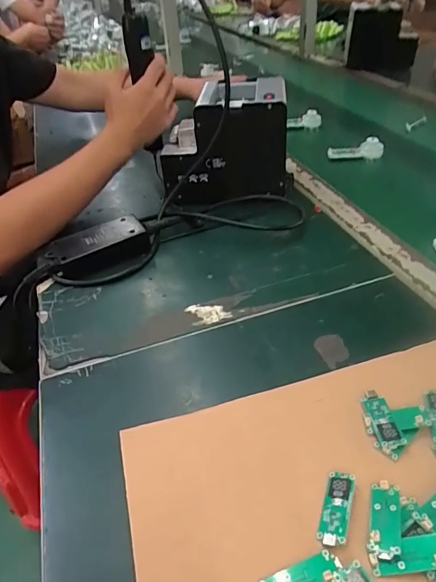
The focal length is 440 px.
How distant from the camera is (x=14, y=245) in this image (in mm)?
596

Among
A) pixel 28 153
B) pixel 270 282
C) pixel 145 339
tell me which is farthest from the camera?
pixel 28 153

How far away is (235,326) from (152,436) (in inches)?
5.80

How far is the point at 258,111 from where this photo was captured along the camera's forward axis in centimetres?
57.1

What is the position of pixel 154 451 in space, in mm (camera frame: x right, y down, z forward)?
(-51, 130, 353)

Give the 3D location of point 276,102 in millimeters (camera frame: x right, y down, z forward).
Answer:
(76, -245, 569)

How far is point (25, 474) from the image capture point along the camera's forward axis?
0.97m

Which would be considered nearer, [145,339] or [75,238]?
[145,339]

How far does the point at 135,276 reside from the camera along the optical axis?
533 mm

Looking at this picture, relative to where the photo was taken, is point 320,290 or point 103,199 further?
point 103,199

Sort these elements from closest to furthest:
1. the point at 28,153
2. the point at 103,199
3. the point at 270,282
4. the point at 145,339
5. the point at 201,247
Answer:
the point at 145,339 → the point at 270,282 → the point at 201,247 → the point at 103,199 → the point at 28,153

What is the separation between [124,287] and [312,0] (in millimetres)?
1233

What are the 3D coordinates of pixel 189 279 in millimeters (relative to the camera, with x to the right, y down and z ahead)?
(-35, -13, 523)

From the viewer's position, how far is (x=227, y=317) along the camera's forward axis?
1.534 ft

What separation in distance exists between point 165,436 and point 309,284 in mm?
238

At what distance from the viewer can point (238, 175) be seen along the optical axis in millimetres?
644

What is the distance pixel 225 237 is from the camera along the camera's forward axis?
0.59 meters

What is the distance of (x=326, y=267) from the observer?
519 millimetres

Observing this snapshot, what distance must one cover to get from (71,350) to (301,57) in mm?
1332

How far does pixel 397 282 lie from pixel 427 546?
0.29m

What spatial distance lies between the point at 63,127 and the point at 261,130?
536 millimetres

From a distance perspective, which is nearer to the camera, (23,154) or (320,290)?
(320,290)

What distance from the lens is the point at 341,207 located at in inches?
24.80
